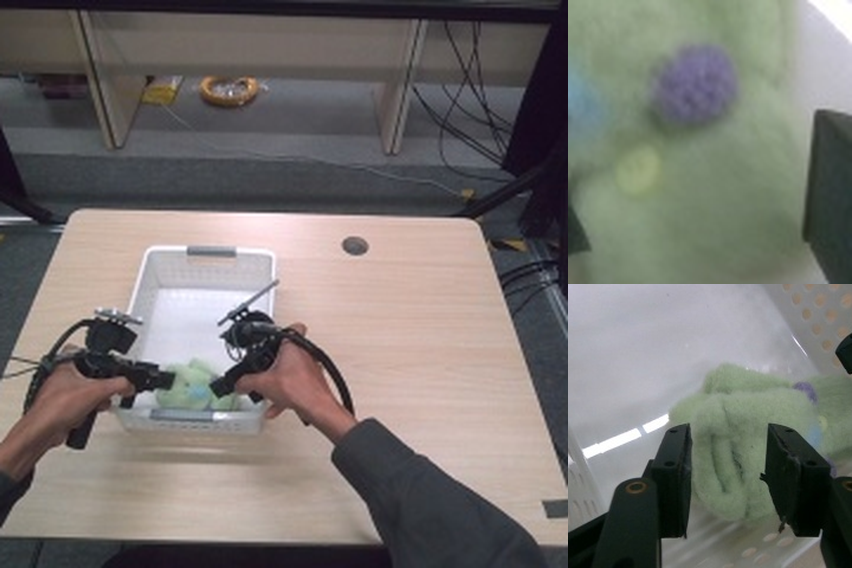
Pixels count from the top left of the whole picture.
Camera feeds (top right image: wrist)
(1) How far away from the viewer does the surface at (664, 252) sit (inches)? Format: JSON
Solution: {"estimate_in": 5.0}
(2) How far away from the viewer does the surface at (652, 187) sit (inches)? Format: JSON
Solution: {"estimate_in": 5.1}
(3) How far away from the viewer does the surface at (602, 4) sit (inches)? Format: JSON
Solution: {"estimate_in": 4.6}
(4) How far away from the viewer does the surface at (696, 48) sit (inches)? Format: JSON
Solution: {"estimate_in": 4.8}
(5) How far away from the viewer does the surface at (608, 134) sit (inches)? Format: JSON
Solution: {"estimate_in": 5.0}
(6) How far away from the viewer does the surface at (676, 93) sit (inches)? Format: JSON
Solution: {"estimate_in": 4.8}
